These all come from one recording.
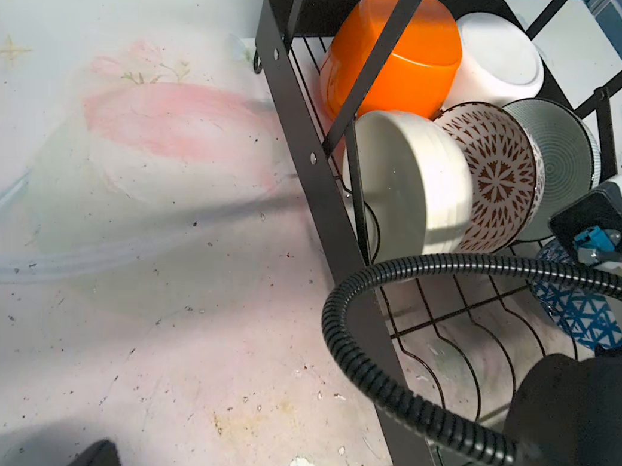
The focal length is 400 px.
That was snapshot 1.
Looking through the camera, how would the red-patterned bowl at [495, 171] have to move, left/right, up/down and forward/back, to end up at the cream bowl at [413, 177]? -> 7.4 cm left / 0.9 cm down / 5.5 cm back
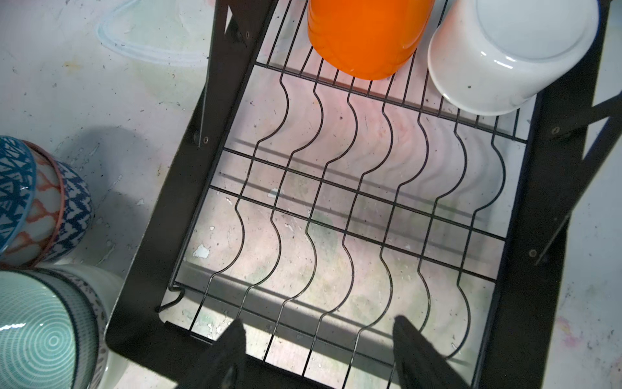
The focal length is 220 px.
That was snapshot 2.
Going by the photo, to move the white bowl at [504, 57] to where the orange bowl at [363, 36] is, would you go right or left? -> left
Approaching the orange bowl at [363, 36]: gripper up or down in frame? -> up
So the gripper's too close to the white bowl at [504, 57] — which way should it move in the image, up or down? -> down
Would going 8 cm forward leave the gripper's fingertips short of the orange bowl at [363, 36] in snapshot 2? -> yes
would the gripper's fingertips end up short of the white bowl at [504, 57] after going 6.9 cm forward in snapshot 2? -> yes
